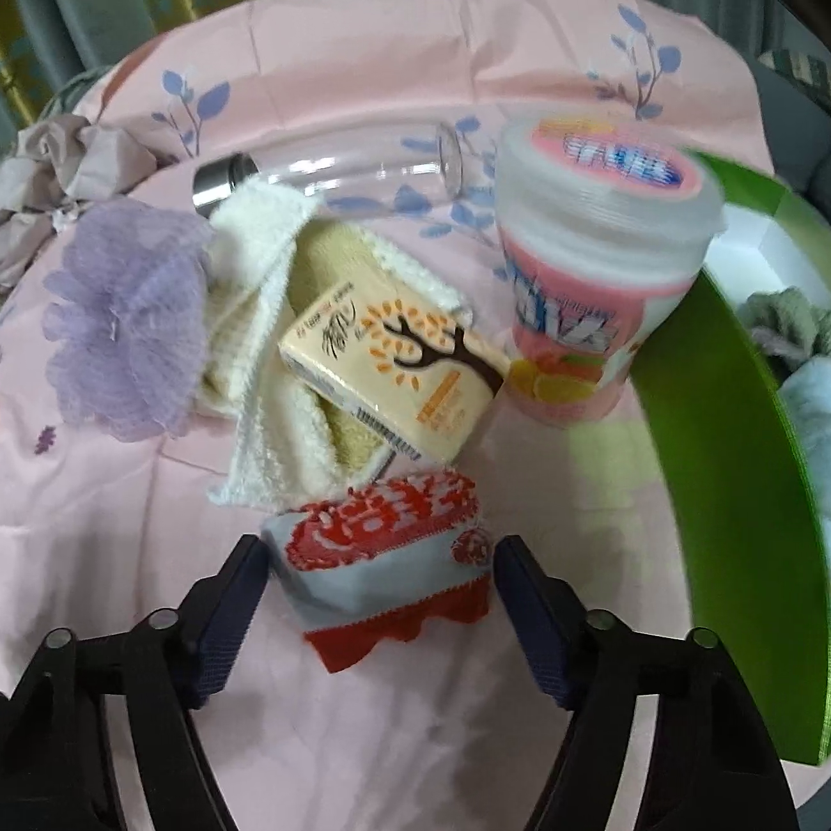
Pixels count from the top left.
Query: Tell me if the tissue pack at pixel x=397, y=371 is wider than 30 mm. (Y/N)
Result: Y
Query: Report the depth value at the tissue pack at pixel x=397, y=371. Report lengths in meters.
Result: 0.133 m
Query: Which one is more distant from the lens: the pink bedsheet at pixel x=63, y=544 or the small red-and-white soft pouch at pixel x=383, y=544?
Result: The pink bedsheet
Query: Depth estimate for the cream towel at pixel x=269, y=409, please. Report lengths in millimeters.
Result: 132 mm
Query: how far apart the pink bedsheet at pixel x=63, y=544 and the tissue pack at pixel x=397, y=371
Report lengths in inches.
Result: 7.9 in
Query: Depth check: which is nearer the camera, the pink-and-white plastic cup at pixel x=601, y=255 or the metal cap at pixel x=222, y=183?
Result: The pink-and-white plastic cup
